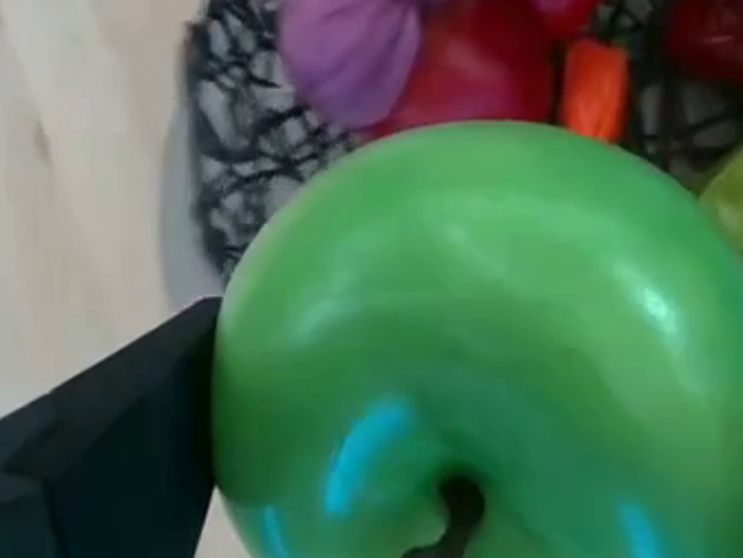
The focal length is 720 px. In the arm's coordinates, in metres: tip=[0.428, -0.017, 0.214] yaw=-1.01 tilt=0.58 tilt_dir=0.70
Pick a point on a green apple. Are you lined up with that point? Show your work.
Green apple: pixel (509, 373)
Where the gripper would land: (465, 332)
Gap right in the picture ≈ 0.005 m
Gap up in the picture ≈ -0.005 m
Picture right, in the arm's axes = (cos(yaw), sin(yaw)) = (cos(-1.01), sin(-1.01)) = (0.532, -0.847)
Picture up, in the arm's axes = (-sin(yaw), cos(yaw)) = (0.847, 0.532)
Move = gap right × picture right + gap up × picture up = 0.005 × (0.532, -0.847) + (-0.005) × (0.847, 0.532) = (-0.002, -0.007) m
Goal = tip + move = (0.428, -0.017) + (-0.002, -0.007) = (0.426, -0.024) m
Distance to move = √((-0.002)² + (-0.007)²) = 0.007 m
Lined up (within 0.02 m)? 0.007 < 0.02, so yes
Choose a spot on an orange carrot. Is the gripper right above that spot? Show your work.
Orange carrot: pixel (593, 89)
Where the gripper would land: (465, 332)
Gap right in the picture ≈ 0.051 m
Gap up in the picture ≈ 0.097 m
Picture right, in the arm's axes = (cos(yaw), sin(yaw)) = (cos(-1.01), sin(-1.01)) = (0.532, -0.847)
Picture up, in the arm's axes = (-sin(yaw), cos(yaw)) = (0.847, 0.532)
Move = gap right × picture right + gap up × picture up = 0.051 × (0.532, -0.847) + 0.097 × (0.847, 0.532) = (0.109, 0.008) m
Goal = tip + move = (0.428, -0.017) + (0.109, 0.008) = (0.537, -0.009) m
Distance to move = √(0.109² + 0.008²) = 0.109 m
Lined up (within 0.02 m)? 0.109 ≥ 0.02, so no
